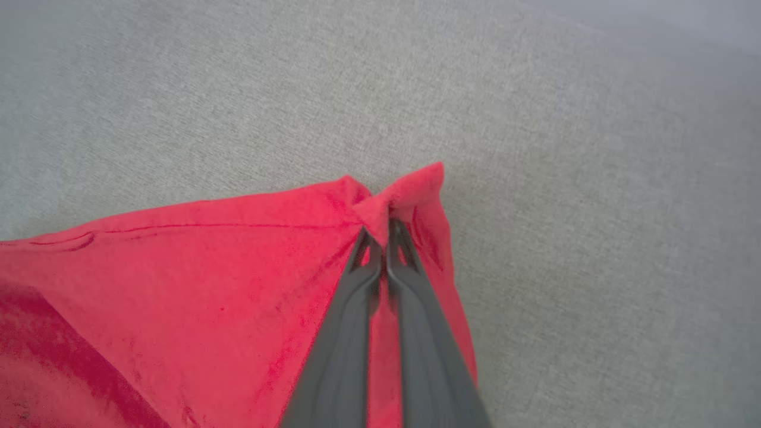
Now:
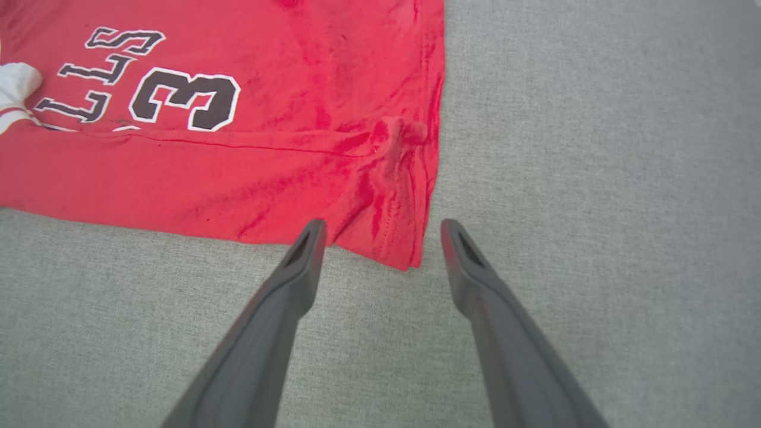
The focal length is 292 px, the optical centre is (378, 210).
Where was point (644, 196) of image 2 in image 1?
out of view
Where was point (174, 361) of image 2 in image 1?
out of view
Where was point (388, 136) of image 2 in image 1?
moved
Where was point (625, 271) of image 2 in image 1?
out of view
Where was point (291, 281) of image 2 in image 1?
on the gripper
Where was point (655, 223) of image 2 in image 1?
out of view
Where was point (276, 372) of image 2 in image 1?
on the gripper
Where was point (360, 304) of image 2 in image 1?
out of view
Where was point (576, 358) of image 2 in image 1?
out of view
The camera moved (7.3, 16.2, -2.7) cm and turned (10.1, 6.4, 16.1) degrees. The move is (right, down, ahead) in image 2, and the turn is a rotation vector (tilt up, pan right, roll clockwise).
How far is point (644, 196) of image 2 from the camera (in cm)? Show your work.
In image 1: out of view, so can't triangulate
Depth by eye ≈ 18.0 cm
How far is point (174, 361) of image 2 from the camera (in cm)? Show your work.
In image 1: out of view, so can't triangulate
Depth by eye ≈ 16.7 cm
